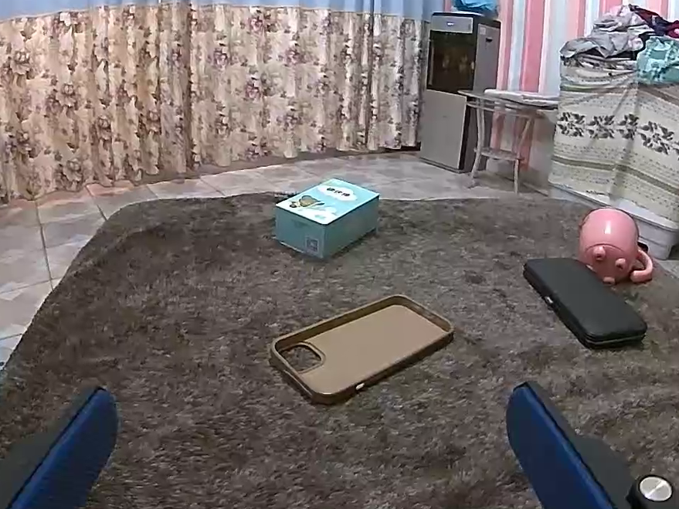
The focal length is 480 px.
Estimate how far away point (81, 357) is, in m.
0.338
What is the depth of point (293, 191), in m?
2.376
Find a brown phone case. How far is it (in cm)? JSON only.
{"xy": [361, 348], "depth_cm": 37.5}
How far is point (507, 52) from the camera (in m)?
2.687
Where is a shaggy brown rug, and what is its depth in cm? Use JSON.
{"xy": [279, 507], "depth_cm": 23.9}
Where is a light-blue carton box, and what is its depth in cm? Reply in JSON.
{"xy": [327, 217], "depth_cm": 50.2}
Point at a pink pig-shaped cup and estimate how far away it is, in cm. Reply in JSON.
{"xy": [611, 248], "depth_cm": 46.3}
